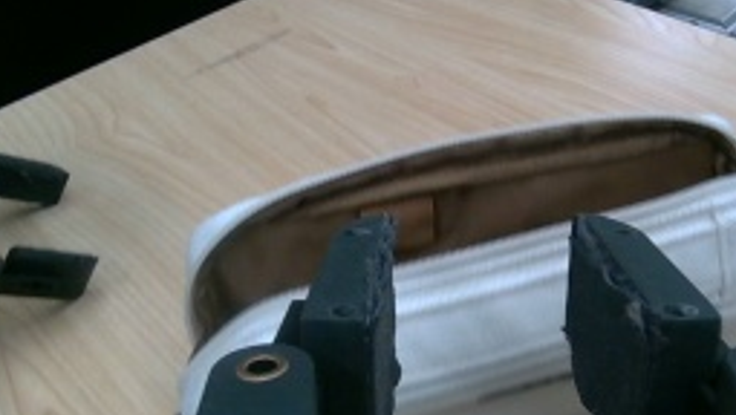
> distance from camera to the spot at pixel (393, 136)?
388mm
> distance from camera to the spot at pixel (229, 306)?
222mm
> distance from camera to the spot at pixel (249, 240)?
213mm
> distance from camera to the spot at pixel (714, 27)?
1612mm
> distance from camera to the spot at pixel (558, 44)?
445mm
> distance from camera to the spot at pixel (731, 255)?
168mm
